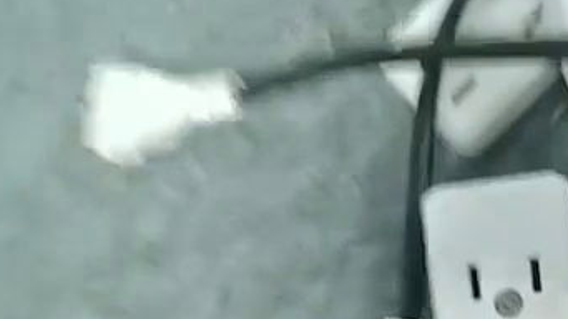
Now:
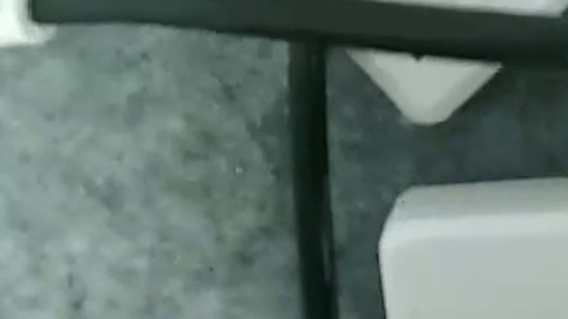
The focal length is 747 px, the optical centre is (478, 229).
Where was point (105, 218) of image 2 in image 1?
[256, 238]
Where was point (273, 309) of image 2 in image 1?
[360, 296]
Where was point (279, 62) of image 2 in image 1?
[375, 133]
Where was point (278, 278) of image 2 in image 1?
[365, 273]
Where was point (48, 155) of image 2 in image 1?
[226, 200]
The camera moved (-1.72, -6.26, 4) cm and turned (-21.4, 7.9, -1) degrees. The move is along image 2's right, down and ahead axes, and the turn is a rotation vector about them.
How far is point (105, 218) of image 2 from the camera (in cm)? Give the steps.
Same point in image 1: (256, 238)
Lens distortion: small
Corrected for the turn = (256, 238) rotated by (21.4, -7.9, 1) degrees = (119, -67)
Parallax in y = -67 - 218 = -285 px
Pixels from centre = -67 - 229 = -296 px
Depth = (focal length * move down - pixels from centre * move ahead) / parallax = (747 * (-6.26) - (-296) * 4) / (-285) = (-4676.22 - (-1184)) / (-285) = -3492.22 / (-285) = 12.3 cm
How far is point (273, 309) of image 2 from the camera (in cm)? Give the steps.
Same point in image 1: (360, 296)
Lens distortion: small
Corrected for the turn = (360, 296) rotated by (21.4, -7.9, 1) degrees = (245, 5)
Parallax in y = 5 - 309 = -304 px
Pixels from centre = 5 - 229 = -224 px
Depth = (focal length * move down - pixels from centre * move ahead) / parallax = (747 * (-6.26) - (-224) * 4) / (-304) = (-4676.22 - (-896)) / (-304) = -3780.22 / (-304) = 12.4 cm
